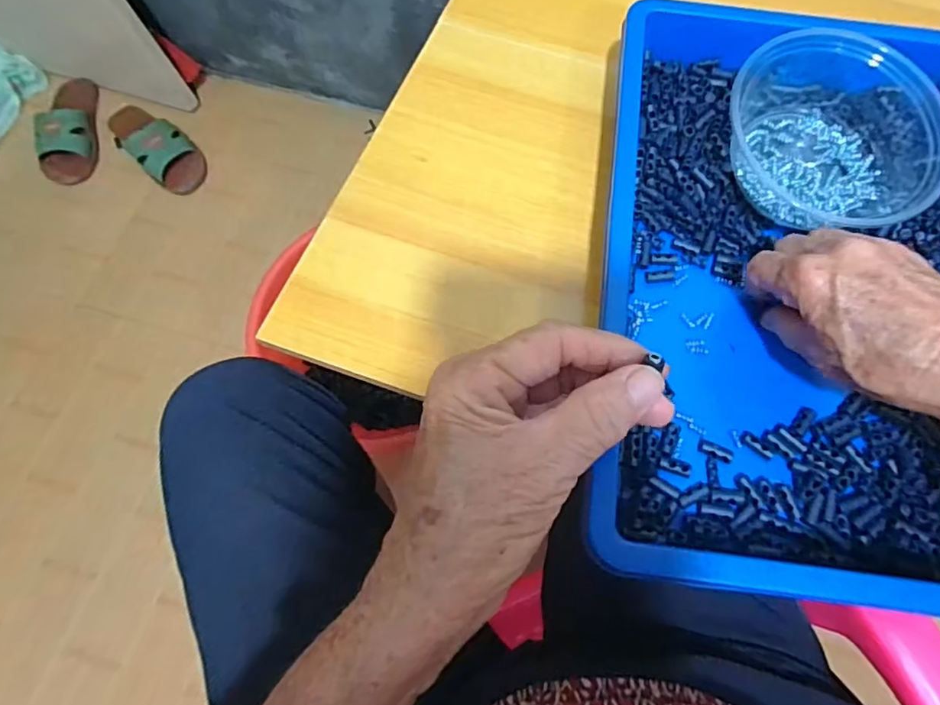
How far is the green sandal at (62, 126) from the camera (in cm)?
99.1
